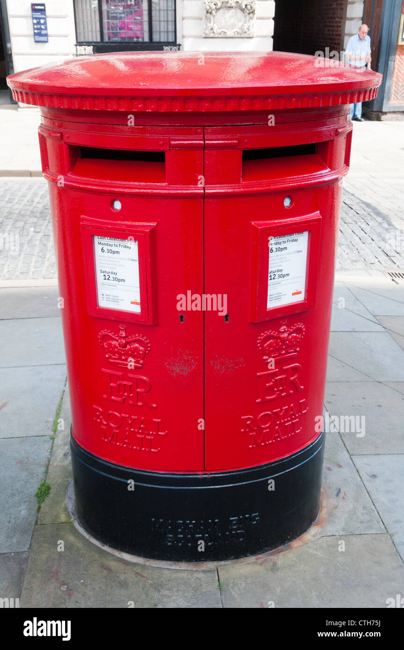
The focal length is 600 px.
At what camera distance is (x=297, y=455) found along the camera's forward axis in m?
2.74

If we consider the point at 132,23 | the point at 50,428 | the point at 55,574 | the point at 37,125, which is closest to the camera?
the point at 55,574

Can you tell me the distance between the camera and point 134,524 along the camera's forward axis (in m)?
2.72

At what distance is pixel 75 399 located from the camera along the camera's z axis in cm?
277

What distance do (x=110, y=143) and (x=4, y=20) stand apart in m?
15.5

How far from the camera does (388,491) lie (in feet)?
10.7

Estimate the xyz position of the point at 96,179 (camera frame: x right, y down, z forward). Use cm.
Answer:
(-39, -53, 220)

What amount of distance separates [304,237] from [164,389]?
32.4 inches

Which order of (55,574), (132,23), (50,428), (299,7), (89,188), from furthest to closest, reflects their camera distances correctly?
(299,7)
(132,23)
(50,428)
(55,574)
(89,188)

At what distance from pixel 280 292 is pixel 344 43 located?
51.9 ft

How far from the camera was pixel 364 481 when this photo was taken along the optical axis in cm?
335

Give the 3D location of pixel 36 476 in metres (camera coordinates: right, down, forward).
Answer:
(-0.93, 0.85, 3.38)

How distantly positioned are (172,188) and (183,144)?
154 mm

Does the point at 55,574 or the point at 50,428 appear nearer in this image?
the point at 55,574

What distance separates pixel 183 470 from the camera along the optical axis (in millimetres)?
2582

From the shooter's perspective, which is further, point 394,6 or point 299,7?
point 299,7

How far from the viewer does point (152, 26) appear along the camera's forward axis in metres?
15.8

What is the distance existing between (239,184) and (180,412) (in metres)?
0.95

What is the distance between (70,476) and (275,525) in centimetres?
124

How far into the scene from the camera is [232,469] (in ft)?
8.53

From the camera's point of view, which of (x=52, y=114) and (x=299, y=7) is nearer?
(x=52, y=114)

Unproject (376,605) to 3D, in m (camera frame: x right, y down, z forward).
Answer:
(0.74, 1.19, 2.56)

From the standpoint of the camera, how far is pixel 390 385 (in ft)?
14.2
